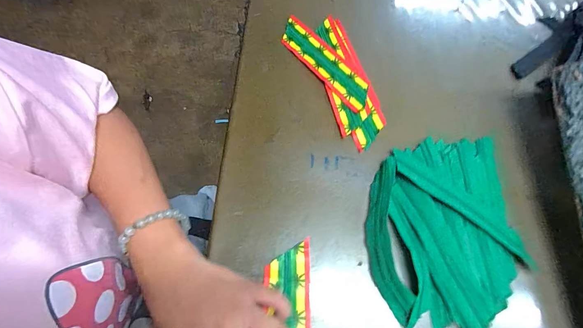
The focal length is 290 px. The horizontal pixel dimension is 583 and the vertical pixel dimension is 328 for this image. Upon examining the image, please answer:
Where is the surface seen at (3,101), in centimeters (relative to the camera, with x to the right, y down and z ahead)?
(-19.0, -4.2, 20.2)

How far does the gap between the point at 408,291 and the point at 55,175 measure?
324 millimetres

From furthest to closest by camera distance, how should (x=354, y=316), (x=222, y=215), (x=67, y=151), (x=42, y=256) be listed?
(x=222, y=215), (x=354, y=316), (x=67, y=151), (x=42, y=256)

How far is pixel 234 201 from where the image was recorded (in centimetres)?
33.2

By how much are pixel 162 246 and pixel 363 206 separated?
20.5 centimetres

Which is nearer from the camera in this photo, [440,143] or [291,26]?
[440,143]

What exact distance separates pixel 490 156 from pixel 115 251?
16.41 inches

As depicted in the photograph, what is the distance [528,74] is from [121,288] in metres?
0.555

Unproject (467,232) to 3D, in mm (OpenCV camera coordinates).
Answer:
(185, 71, 300)

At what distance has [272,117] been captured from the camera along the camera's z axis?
36.9cm

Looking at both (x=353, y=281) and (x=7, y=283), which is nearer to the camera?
(x=7, y=283)

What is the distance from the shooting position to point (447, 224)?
0.994 feet

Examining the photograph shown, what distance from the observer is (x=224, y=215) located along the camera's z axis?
324 millimetres

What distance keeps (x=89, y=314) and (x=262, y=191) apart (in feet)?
0.592

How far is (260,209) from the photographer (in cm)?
33.0

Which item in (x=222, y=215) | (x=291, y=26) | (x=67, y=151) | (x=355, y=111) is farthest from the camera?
(x=291, y=26)

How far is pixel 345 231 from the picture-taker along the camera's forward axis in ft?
1.035

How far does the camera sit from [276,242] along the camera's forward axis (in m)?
0.312

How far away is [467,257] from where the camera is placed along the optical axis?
29.0 cm

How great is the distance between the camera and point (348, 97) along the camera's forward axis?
0.378m

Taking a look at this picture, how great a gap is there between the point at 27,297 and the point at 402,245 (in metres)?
0.293

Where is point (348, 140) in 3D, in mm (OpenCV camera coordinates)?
(71, -29, 360)

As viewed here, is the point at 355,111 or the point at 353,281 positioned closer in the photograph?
the point at 353,281
